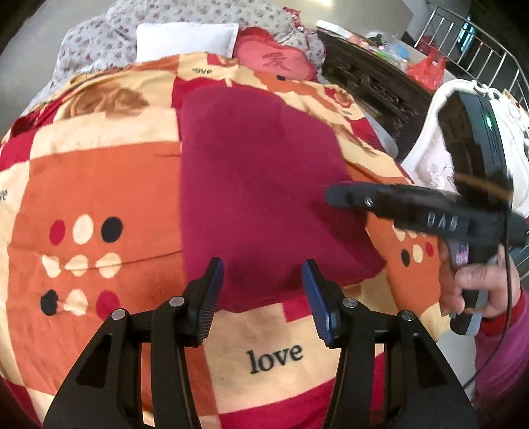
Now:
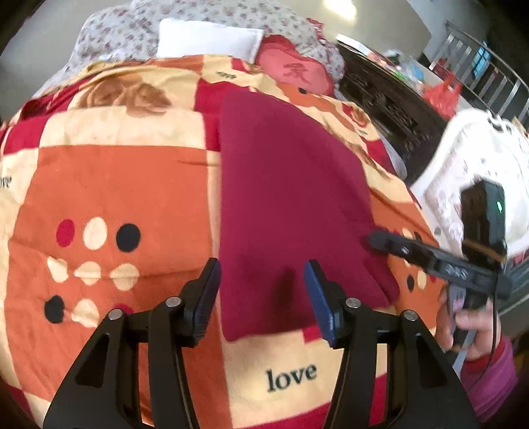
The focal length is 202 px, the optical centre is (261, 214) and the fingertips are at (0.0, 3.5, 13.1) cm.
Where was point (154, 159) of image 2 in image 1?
[132, 156]
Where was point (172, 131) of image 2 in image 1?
[148, 129]
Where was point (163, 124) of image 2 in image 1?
[139, 124]
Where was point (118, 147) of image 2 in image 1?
[100, 149]
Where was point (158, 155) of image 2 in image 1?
[136, 152]
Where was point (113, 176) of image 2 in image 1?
[96, 176]
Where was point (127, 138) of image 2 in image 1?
[107, 140]
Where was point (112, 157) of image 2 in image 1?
[95, 159]
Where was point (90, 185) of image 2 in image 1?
[77, 187]
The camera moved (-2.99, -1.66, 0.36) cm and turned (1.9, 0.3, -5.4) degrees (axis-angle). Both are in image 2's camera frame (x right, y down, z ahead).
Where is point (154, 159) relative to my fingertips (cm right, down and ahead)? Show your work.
In image 1: (132, 156)
Lens distortion: too large to triangulate
Estimated depth ≈ 20.7 cm
Right of the camera ≈ -12.5 cm
Down from the camera ≈ -6.5 cm
Offset = (right, down, depth) − fingertips = (-12.5, -6.5, 20.7) − (0.0, 3.5, 13.1) = (-12.5, -10.0, 7.6) cm
Would the fingertips close on that exact spot? no
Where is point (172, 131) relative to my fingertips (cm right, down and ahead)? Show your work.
In image 1: (148, 129)
Lens distortion: too large to triangulate
Estimated depth ≈ 22.6 cm
Right of the camera ≈ -11.3 cm
Down from the camera ≈ -10.6 cm
Offset = (right, down, depth) − fingertips = (-11.3, -10.6, 22.6) − (0.0, 3.5, 13.1) = (-11.3, -14.1, 9.5) cm
Would the fingertips close on that exact spot? no
